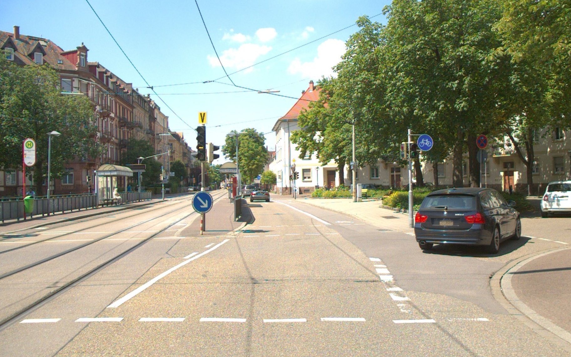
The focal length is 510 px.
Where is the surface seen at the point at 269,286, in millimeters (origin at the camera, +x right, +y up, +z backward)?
(-238, -1577, -7803)

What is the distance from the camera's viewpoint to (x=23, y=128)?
41.8m

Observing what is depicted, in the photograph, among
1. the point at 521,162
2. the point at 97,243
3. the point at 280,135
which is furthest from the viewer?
the point at 280,135

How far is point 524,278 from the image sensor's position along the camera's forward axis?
8380mm

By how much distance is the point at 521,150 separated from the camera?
172 feet

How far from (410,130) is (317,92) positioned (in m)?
52.9

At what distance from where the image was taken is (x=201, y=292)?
733 centimetres

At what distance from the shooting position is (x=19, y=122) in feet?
137

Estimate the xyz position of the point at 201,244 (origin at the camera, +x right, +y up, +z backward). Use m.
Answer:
(-2.23, -1.68, -13.55)

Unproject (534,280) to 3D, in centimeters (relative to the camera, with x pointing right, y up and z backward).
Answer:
(402, -157, -811)

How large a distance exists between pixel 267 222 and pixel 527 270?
14369mm

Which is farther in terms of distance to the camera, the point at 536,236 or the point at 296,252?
the point at 536,236

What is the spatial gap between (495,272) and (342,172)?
186 ft

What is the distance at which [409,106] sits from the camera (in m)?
27.2

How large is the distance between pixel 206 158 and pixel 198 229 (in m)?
2.62

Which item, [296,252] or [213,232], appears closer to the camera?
[296,252]

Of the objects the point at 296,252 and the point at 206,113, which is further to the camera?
the point at 206,113

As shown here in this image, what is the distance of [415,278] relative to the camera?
8.35 meters

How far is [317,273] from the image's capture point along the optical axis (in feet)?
29.2

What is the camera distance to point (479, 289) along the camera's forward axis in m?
7.60

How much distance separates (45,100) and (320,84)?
106ft

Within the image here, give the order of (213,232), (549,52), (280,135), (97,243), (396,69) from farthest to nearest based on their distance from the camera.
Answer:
1. (280,135)
2. (396,69)
3. (213,232)
4. (97,243)
5. (549,52)

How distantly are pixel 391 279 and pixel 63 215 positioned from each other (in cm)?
2197
